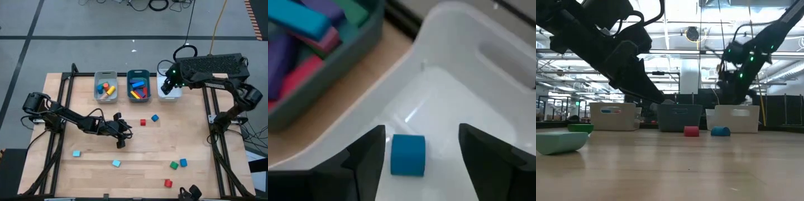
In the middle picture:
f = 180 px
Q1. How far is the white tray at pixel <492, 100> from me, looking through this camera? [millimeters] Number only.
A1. 174

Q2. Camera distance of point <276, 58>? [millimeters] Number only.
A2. 175

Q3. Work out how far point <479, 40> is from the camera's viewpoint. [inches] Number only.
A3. 5.5

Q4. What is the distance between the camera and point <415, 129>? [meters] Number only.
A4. 0.181

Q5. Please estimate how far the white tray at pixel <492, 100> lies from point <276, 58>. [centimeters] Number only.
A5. 21.4

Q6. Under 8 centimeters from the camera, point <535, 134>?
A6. No

